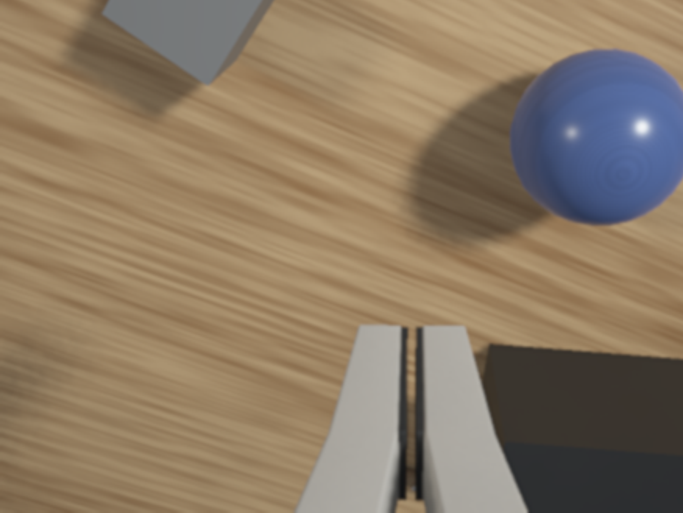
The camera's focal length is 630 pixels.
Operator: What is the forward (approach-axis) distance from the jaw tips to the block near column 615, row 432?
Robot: 3.9 in along the approach axis.
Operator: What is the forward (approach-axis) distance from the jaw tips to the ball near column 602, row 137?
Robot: 3.8 in along the approach axis.
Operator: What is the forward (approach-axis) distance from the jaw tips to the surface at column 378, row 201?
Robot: 5.9 in along the approach axis.
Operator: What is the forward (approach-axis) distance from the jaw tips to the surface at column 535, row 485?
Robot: 3.6 in along the approach axis.
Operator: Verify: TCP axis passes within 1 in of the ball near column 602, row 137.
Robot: No
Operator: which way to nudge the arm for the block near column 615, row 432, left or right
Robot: Looks like right.
